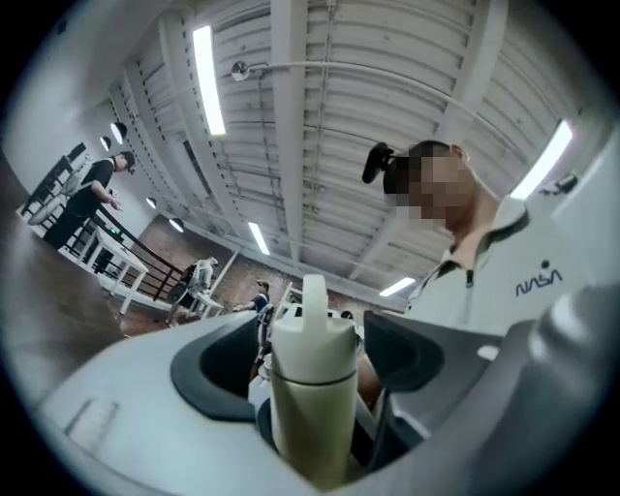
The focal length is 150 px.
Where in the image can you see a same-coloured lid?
(313, 333)

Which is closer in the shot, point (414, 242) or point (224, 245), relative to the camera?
point (414, 242)

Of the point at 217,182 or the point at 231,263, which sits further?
the point at 231,263

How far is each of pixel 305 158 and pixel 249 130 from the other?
0.919m

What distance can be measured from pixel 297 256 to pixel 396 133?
3.157 metres

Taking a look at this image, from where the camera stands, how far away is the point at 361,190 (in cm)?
192.4

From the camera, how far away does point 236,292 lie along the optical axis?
147.74 inches

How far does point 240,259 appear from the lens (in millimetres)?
4273

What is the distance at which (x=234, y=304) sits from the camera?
3.566 metres

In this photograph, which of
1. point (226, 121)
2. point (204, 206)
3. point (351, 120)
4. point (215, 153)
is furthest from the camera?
point (204, 206)

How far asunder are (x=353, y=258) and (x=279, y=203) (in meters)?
2.091

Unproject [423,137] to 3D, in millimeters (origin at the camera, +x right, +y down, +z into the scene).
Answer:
(1164, -1101, 1074)

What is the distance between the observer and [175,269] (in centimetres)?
233.1

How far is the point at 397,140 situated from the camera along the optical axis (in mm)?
1234

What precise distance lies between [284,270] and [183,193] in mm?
3677

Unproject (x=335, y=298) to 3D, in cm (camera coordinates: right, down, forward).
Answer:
(71.1, 156.5, 396.7)

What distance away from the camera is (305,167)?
193.2cm

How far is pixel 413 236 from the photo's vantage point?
2.238m
